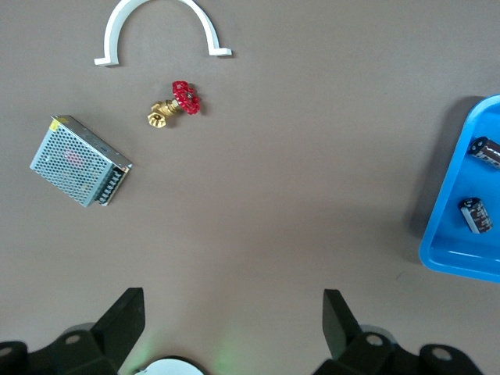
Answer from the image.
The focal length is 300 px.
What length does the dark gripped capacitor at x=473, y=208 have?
2.1 in
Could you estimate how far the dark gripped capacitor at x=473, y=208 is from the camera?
17.0 in
